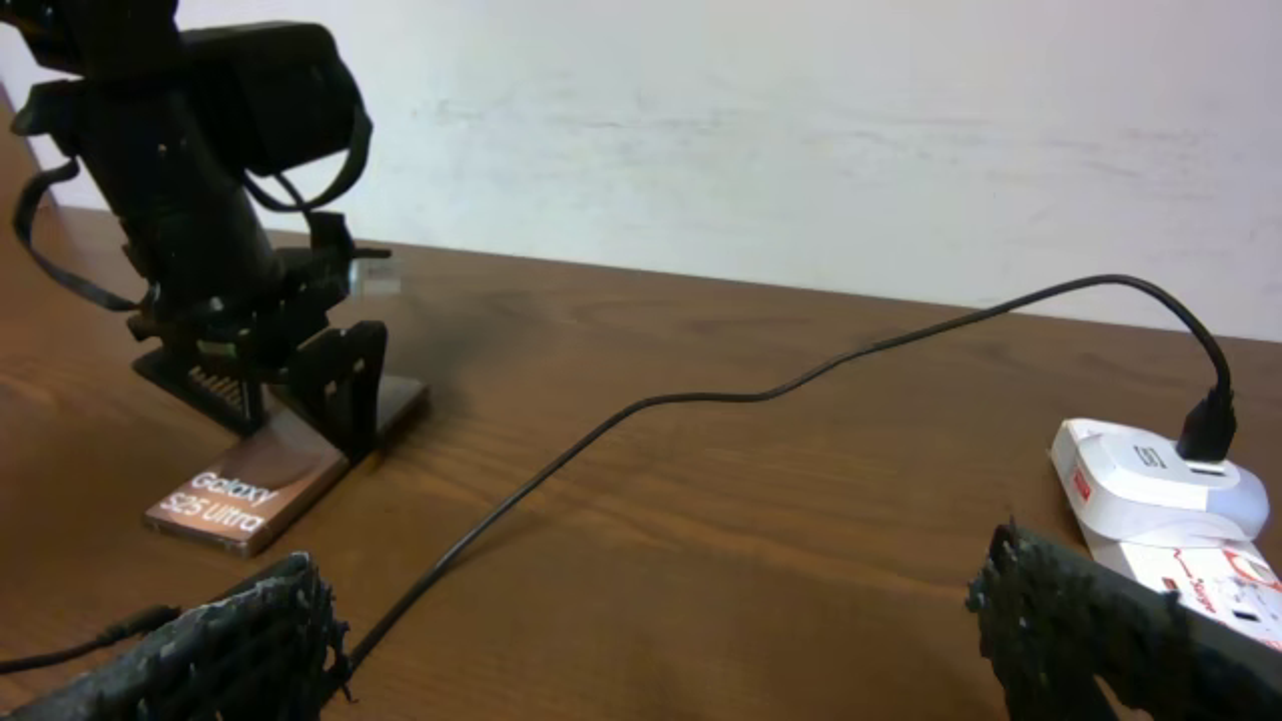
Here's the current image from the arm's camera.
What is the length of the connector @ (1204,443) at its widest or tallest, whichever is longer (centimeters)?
3
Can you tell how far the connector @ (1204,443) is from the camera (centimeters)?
29
